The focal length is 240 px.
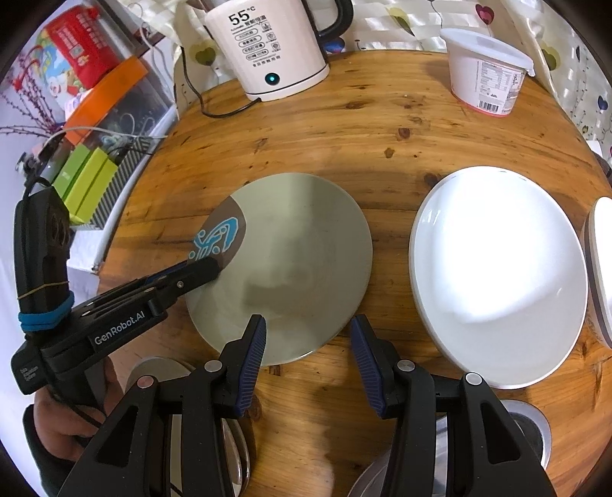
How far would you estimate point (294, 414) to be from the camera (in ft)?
0.443

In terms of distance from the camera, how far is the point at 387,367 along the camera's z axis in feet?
0.249

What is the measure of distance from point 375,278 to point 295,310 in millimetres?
58

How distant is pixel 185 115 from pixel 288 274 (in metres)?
0.462

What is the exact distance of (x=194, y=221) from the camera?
0.760ft

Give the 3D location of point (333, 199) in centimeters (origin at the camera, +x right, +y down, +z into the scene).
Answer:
(2.1, -4.4, 16.7)

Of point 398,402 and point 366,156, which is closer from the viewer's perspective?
point 398,402

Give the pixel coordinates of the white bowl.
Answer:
(497, 268)

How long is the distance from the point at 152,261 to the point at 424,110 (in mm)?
359

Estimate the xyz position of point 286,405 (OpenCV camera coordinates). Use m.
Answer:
(-0.013, 0.101, 0.139)

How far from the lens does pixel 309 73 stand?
259 mm

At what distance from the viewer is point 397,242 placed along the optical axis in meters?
0.158

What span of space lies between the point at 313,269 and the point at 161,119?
0.618 meters

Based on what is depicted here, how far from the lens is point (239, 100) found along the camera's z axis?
0.327 meters

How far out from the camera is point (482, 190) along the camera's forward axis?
0.302ft

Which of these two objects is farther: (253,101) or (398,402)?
(253,101)

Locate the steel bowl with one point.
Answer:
[528,432]

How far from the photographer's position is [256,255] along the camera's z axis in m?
0.181

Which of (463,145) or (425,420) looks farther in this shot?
(463,145)
